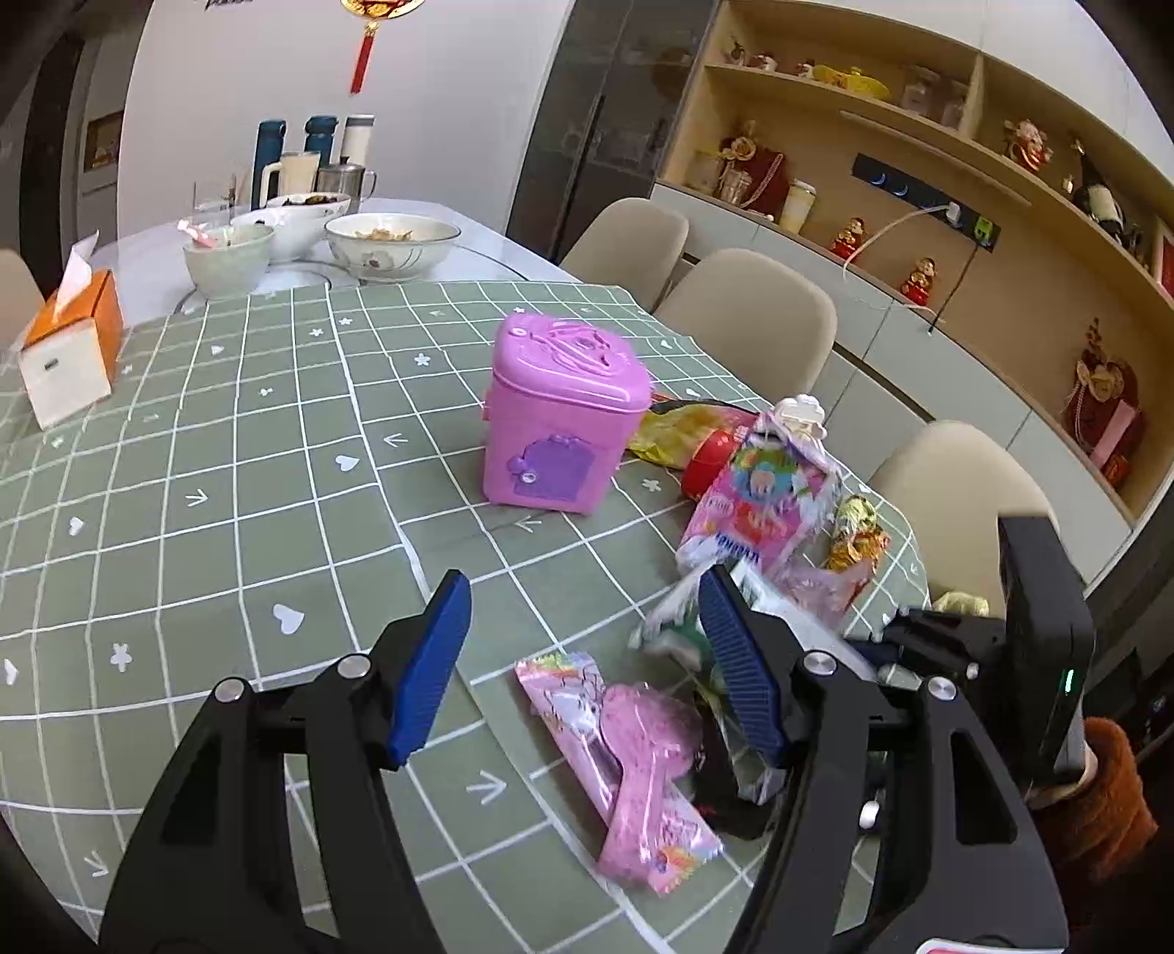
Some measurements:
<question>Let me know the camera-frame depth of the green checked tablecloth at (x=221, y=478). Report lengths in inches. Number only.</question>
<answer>7.9</answer>
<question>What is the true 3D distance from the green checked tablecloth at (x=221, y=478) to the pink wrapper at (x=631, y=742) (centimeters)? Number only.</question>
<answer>25.9</answer>
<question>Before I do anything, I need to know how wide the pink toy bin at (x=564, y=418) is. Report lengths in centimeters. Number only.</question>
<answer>7.7</answer>
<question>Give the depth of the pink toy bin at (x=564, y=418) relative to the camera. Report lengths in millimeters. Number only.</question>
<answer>214</answer>
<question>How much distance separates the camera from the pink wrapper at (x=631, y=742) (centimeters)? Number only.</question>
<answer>16.2</answer>
